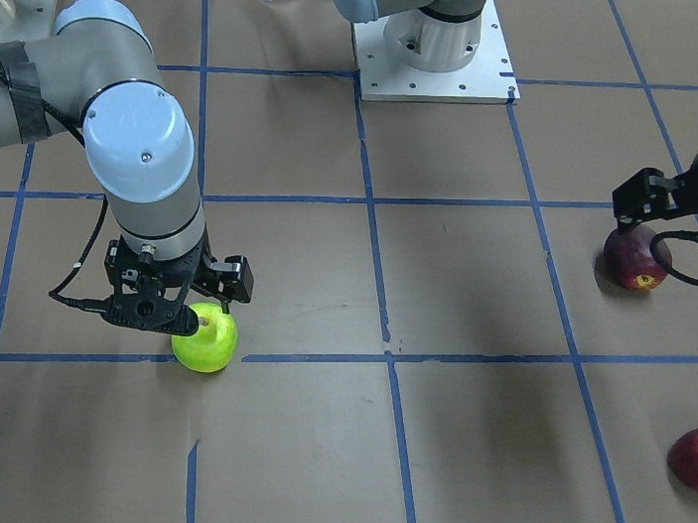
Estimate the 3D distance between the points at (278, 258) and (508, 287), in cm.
31.1
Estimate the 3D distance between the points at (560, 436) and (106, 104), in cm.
66.3
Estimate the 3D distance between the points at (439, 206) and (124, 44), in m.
0.574
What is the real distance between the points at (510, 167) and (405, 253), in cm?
23.7
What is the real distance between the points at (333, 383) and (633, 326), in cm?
41.0
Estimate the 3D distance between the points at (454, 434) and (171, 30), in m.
0.758
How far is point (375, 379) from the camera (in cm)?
85.3
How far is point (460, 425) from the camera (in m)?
0.828
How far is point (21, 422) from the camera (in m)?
0.803
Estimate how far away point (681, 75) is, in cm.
114.3
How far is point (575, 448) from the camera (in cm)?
82.3
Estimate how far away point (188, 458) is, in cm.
79.6
